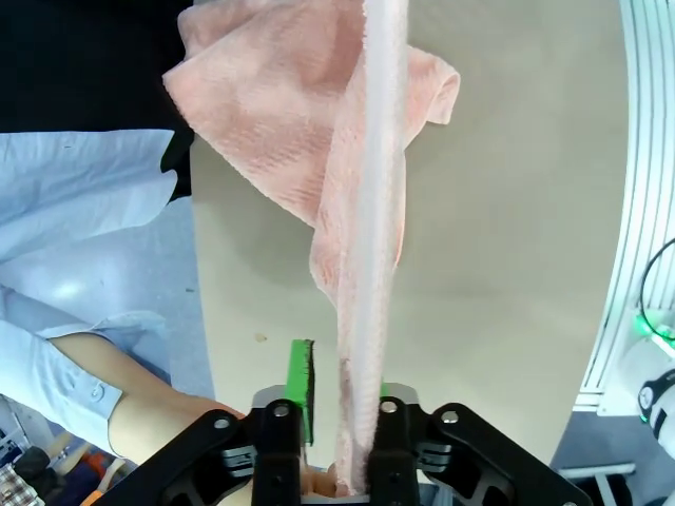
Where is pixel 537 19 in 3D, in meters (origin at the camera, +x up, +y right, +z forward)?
(0.291, 0.244, 0.353)

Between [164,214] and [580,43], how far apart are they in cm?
165.2

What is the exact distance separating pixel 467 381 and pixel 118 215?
1.686 ft

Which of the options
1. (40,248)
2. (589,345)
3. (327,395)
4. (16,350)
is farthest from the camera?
(327,395)

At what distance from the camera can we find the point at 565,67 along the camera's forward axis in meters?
0.36

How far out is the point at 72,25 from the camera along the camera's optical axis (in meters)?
0.28

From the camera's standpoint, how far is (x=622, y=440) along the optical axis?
1484 millimetres

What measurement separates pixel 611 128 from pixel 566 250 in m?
0.17

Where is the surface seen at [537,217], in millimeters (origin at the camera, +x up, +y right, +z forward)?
(51, 248, 425)

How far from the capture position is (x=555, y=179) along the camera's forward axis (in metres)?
0.41

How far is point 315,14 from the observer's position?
0.41 m

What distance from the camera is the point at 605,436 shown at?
1.51m

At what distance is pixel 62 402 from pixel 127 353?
69 millimetres

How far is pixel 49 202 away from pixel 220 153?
0.802ft

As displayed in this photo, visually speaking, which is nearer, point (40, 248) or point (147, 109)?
point (40, 248)

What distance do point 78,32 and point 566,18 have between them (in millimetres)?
568

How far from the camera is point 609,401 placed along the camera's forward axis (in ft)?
1.96

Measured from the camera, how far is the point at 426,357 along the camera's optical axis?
0.51 meters

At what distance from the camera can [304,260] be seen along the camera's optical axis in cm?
51.5

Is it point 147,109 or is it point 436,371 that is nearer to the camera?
point 147,109

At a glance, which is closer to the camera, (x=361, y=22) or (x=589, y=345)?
(x=361, y=22)

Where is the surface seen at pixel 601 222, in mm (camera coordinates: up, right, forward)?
(46, 338, 404)

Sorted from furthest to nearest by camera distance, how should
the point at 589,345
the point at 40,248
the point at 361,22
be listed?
the point at 589,345 → the point at 361,22 → the point at 40,248
